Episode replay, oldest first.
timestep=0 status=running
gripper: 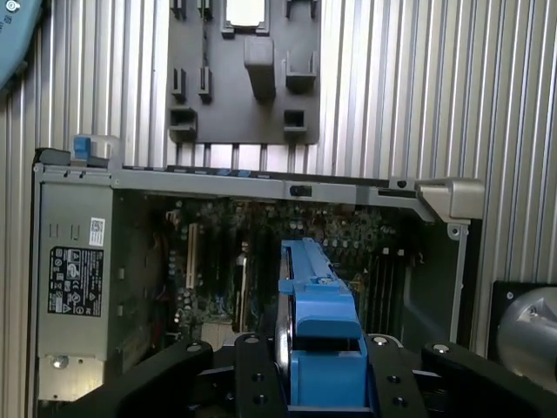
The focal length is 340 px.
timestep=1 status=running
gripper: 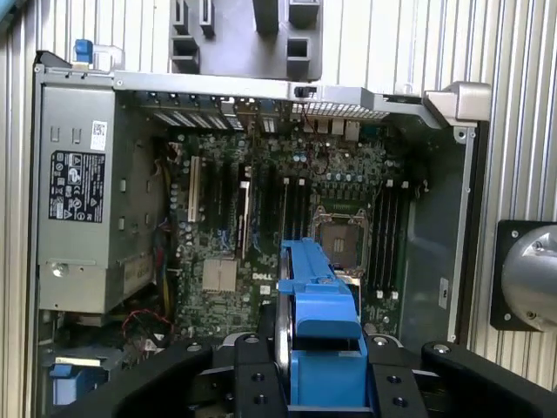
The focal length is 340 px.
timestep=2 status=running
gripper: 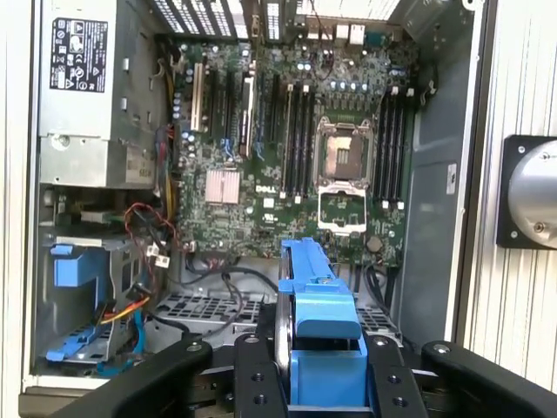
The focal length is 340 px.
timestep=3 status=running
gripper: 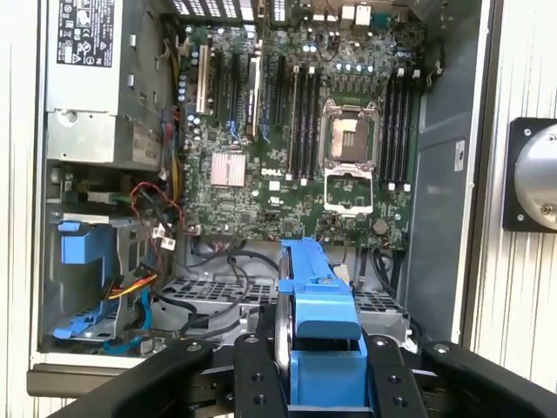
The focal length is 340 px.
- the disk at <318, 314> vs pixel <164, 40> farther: pixel <164, 40>
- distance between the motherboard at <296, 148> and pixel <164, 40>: 20.4 cm
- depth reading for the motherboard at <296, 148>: 45.2 cm
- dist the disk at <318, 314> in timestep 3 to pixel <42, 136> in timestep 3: 32.7 cm
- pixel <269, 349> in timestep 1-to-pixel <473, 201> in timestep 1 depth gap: 21.6 cm
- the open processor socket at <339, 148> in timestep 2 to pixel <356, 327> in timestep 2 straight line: 38.3 cm
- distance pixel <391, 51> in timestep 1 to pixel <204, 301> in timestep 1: 43.1 cm
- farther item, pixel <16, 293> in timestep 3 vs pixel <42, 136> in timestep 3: pixel <16, 293> in timestep 3
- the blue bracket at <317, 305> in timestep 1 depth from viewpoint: 10.1 cm
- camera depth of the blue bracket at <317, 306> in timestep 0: 10.0 cm
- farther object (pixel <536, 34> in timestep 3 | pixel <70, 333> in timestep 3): pixel <536, 34> in timestep 3
